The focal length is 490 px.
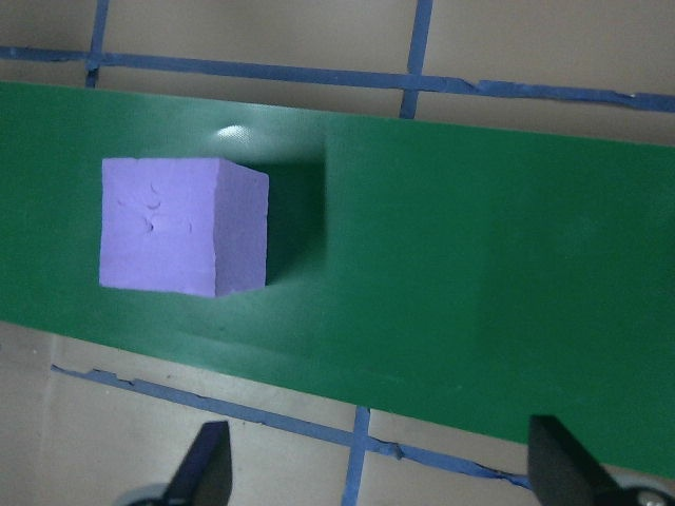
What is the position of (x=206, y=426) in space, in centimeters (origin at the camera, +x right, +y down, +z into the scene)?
(-3.9, 5.0, 13.9)

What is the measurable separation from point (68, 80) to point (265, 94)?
166 millimetres

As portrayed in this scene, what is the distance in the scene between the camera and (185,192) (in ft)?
0.718

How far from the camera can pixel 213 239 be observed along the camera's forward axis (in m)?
0.217

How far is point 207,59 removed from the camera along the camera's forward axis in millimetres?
345

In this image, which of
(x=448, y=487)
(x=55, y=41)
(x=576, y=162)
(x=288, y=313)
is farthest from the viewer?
(x=55, y=41)

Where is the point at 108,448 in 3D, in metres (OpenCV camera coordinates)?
(-0.181, 0.152, 0.377)

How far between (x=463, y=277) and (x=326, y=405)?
147 mm

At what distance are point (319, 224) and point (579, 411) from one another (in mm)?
156

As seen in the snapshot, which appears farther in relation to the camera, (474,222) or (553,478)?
(474,222)

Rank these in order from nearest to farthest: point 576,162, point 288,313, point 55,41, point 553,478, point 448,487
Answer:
point 553,478
point 576,162
point 288,313
point 448,487
point 55,41

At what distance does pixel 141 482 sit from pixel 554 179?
35.7cm

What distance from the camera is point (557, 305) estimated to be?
0.232 meters

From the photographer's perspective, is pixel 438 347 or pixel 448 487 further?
pixel 448 487

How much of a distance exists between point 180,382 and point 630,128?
0.342 m

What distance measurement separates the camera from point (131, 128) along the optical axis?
0.279 metres

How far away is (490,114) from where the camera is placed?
0.989ft

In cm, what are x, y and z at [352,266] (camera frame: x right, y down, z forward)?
(0.6, 0.7, 25.5)

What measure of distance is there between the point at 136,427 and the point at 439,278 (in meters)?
0.269

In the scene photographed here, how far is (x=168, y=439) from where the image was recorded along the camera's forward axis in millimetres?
364

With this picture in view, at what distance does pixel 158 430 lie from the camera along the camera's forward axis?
0.366m

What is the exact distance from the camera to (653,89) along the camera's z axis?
11.05 inches

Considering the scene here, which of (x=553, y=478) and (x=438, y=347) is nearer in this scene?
(x=553, y=478)
